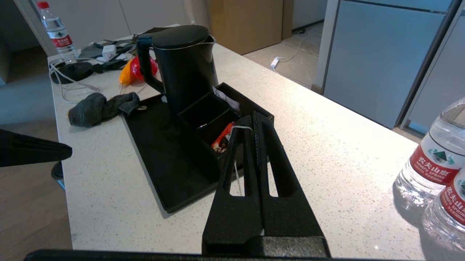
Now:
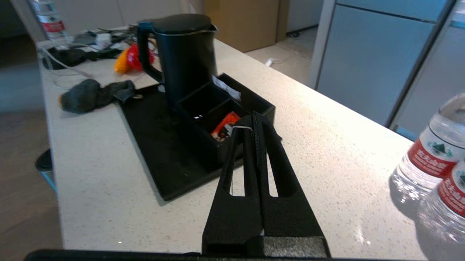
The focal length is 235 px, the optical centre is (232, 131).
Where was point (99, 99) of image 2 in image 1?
[105, 112]
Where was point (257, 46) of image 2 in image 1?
[263, 45]
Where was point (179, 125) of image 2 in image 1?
[182, 135]
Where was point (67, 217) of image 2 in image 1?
[77, 231]
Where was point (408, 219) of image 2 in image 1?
[412, 226]
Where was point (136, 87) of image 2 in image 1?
[140, 98]
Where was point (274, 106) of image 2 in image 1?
[273, 115]
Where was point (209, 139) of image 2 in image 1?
[210, 150]
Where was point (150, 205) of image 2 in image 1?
[154, 218]
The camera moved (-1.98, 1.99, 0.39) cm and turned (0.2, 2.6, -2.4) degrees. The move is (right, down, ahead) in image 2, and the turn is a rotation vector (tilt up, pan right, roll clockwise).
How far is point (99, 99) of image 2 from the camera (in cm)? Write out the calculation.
Same point in image 1: (105, 112)
Lens distortion: small
With the camera's turn undone = (105, 112) rotated by (-0.2, -2.6, 2.4) degrees = (92, 107)
Parallax in y = 107 - 99 = 8 px, too small to triangulate
Depth by eye ≈ 57.6 cm
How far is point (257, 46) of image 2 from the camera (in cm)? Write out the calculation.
Same point in image 1: (263, 45)
Lens distortion: small
With the camera's turn undone = (263, 45) rotated by (-0.2, -2.6, 2.4) degrees = (256, 48)
Parallax in y = 48 - 46 = 2 px, too small to triangulate
Depth by eye ≈ 269.2 cm
